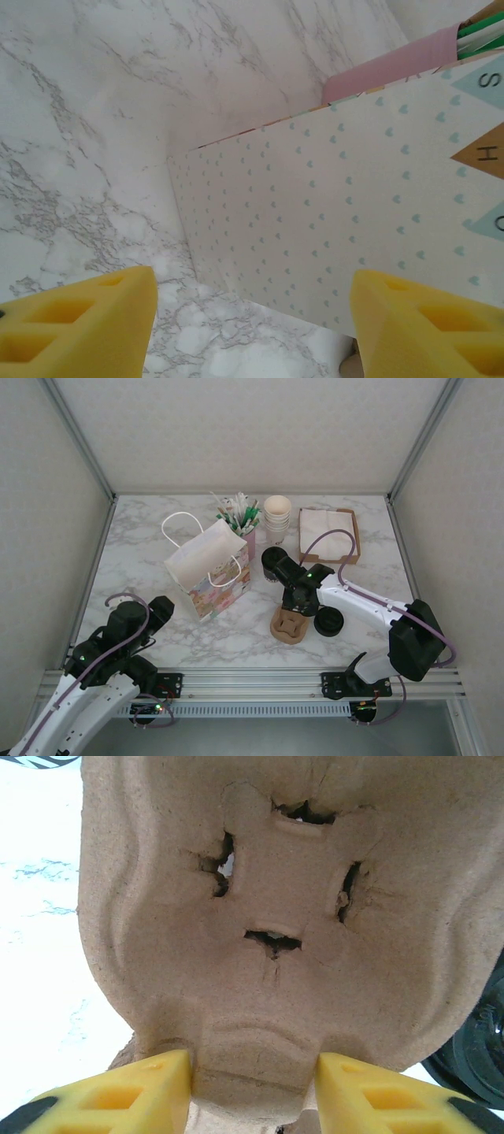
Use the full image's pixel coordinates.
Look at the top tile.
fingertip-to-gift bag located at column 330, row 212 distance: 6 cm
